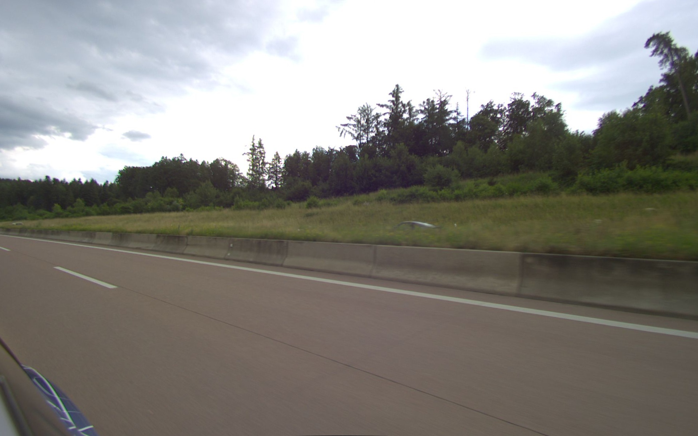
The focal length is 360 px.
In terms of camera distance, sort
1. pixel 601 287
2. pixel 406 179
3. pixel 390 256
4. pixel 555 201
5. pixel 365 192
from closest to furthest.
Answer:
pixel 601 287 < pixel 390 256 < pixel 555 201 < pixel 406 179 < pixel 365 192

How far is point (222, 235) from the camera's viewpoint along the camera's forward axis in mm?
14653

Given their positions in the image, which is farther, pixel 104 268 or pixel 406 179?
pixel 406 179

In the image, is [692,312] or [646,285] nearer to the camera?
[692,312]

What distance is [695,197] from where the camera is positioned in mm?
26545

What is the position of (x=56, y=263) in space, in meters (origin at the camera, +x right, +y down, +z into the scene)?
(-11.01, 1.72, 13.89)

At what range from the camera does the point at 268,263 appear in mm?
11842

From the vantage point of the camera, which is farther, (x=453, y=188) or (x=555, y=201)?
(x=453, y=188)

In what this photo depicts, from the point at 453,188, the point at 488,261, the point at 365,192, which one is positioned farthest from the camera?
the point at 365,192

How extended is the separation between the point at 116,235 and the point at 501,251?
23.2 m

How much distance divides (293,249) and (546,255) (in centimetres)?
711

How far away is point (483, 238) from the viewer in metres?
8.19

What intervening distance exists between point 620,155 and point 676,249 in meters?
40.3

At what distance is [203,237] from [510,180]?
43885mm

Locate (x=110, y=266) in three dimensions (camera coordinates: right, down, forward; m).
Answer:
(-8.13, 1.67, 12.67)

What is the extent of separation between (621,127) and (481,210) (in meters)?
18.8

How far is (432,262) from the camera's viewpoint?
8.13m

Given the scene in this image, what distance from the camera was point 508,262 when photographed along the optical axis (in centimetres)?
708

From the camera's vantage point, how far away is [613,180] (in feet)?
106

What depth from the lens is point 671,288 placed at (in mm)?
5440

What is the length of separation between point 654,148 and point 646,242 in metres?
40.1

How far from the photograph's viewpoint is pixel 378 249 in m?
9.16

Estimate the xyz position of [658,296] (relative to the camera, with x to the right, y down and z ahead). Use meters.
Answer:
(4.77, 1.18, 5.50)
